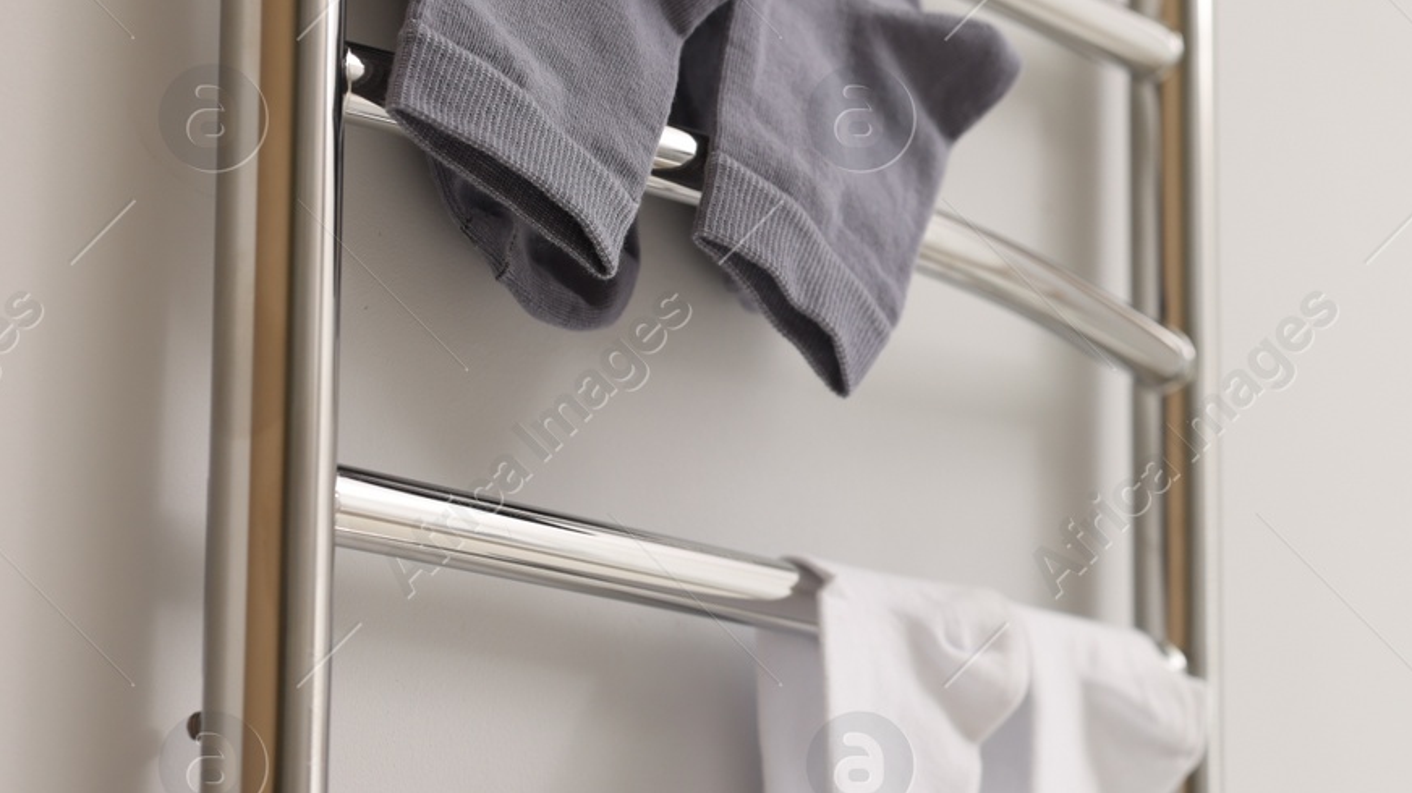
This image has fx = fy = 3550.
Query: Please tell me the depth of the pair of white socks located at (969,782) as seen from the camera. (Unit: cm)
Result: 113.4
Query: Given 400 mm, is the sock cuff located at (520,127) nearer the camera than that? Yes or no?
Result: no
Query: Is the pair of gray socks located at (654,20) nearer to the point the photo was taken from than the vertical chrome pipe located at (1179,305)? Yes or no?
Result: yes
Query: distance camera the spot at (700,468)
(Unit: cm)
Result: 115.5
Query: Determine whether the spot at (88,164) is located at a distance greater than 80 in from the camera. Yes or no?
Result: no
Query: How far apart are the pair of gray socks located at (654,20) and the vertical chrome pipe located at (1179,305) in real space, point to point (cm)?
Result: 31.9
